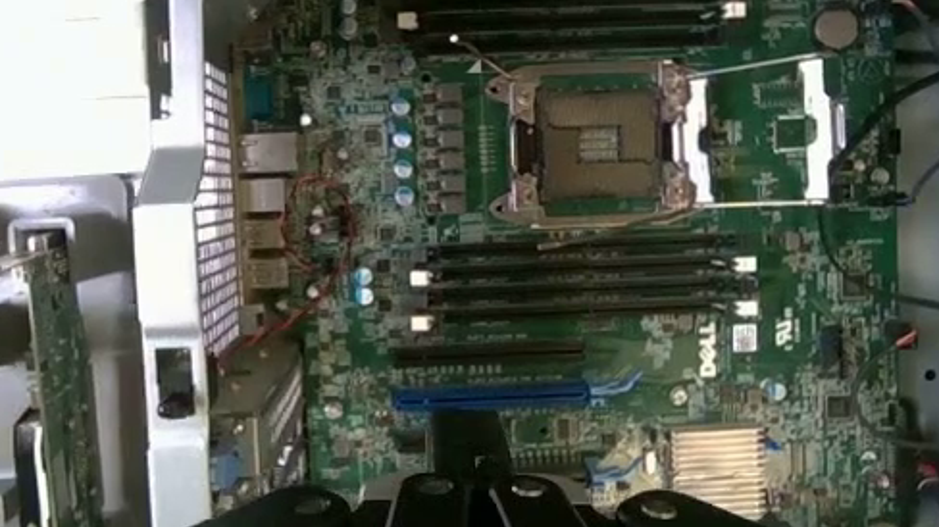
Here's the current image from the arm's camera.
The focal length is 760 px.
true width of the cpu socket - 8.5cm
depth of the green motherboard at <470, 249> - 35.8cm
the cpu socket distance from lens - 35.4cm
